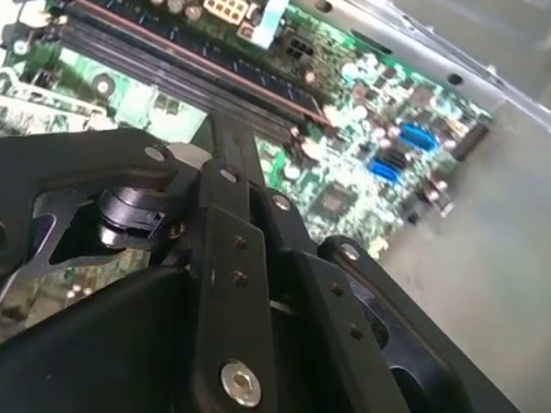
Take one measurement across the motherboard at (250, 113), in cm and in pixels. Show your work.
True span ≈ 24.4 cm
Edges: (23, 10), (451, 204)
Apparent span = √((451 - 23)² + (204 - 10)²) = 470 px
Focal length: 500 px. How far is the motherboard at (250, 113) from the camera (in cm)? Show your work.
Depth = focal length × true span / apparent span = 500 × 24.4 / 470 = 26.0 cm
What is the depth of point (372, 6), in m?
0.25
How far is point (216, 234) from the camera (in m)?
0.09
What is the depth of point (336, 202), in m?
0.29
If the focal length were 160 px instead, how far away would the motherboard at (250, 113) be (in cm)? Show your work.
Depth = focal length × true span / apparent span = 160 × 24.4 / 470 = 8.3 cm
